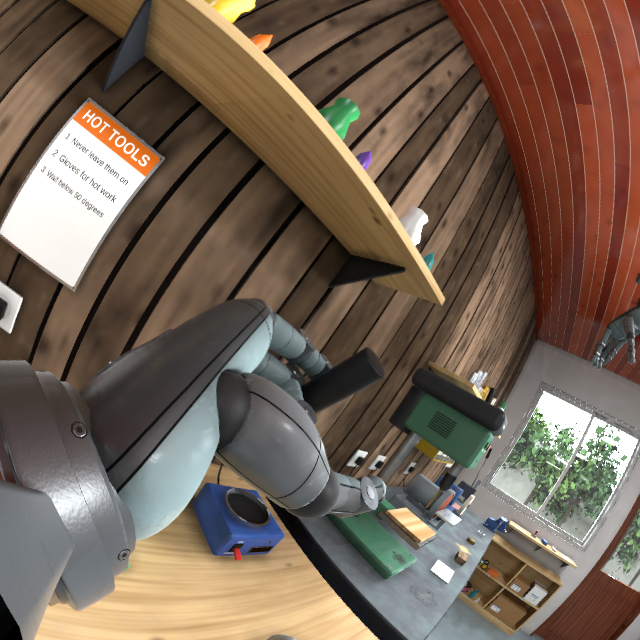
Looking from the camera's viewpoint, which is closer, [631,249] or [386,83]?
[386,83]

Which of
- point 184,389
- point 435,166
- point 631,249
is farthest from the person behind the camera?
point 631,249

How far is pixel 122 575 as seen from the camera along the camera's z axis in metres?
0.23

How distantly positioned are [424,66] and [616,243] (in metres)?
1.51

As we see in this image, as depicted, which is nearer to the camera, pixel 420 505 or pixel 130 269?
pixel 130 269

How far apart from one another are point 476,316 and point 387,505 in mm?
1048

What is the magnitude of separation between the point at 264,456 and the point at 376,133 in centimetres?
84.2

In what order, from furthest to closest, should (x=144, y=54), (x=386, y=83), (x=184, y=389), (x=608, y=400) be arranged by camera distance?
(x=608, y=400), (x=386, y=83), (x=144, y=54), (x=184, y=389)

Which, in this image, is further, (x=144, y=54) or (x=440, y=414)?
(x=440, y=414)

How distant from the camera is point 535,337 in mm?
2621

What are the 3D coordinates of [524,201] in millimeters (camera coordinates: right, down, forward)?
(1279, -741, 1365)

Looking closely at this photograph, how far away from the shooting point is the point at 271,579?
0.41m

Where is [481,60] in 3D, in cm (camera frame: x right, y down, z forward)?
(74.6, -119.8, 77.8)

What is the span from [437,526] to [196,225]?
143.6cm

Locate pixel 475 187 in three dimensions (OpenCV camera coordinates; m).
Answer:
(0.675, -0.575, 1.026)

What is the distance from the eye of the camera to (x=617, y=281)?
1182 millimetres

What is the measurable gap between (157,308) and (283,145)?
15.89 inches

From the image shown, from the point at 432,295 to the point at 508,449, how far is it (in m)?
2.82

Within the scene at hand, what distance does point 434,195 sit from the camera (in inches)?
34.98

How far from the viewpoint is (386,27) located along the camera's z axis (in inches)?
21.69

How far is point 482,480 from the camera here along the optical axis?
2.35 m

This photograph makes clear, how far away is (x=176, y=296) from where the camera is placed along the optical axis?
21.40 inches

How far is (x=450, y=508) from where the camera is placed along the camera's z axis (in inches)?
52.36
